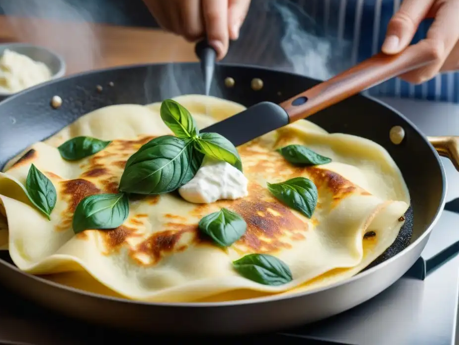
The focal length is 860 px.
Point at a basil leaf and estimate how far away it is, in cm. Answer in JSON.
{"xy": [160, 167], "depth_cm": 54.2}
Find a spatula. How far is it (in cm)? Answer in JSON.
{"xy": [320, 96], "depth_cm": 61.7}
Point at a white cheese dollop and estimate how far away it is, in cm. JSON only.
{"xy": [11, 73], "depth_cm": 74.7}
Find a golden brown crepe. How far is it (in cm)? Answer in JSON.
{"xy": [173, 220], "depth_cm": 54.3}
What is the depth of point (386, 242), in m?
0.546
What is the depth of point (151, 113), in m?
0.678
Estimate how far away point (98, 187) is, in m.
0.573
